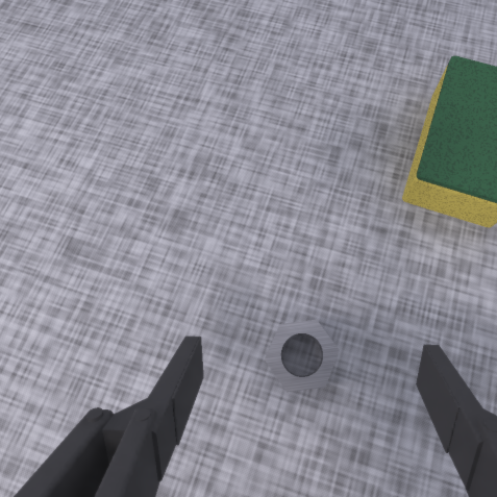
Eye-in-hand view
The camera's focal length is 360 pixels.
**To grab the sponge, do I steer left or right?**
Right.

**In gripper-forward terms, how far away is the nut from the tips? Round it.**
4 centimeters.

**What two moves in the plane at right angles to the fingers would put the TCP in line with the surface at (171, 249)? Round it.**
10 centimeters to the left and 2 centimeters up.

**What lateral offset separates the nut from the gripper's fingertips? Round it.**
2 centimeters to the left.

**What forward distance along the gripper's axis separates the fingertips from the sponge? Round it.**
10 centimeters.

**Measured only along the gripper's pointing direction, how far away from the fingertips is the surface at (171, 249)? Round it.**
10 centimeters.

